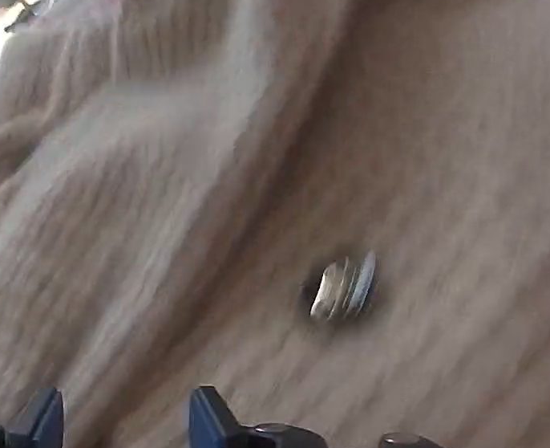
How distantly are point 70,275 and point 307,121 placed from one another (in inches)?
5.07

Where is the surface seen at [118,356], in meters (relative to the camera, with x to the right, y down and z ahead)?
(-0.062, 0.054, 0.231)

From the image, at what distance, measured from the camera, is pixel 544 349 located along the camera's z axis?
0.149 m

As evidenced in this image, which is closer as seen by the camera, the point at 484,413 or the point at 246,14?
the point at 484,413

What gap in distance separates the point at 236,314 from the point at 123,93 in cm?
18.1

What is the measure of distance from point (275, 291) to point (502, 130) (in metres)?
0.100

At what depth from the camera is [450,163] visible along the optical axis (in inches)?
8.05

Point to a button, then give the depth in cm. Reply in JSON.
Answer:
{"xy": [341, 287], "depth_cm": 20.0}

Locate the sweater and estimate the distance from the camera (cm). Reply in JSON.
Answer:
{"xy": [410, 156], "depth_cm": 21.7}

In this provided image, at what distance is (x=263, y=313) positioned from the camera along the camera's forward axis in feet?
0.698

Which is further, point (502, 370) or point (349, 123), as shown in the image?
point (349, 123)

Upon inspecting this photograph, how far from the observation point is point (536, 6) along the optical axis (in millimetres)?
216

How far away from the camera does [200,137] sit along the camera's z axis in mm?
268

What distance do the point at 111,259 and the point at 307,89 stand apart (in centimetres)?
11.7

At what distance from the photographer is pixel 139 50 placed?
1.113 ft

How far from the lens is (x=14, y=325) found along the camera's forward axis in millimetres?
265

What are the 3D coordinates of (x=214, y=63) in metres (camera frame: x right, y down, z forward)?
(-0.029, -0.083, 0.302)

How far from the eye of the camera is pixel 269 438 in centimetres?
9.5

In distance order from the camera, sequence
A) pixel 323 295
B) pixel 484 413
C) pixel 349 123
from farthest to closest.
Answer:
pixel 349 123 → pixel 323 295 → pixel 484 413
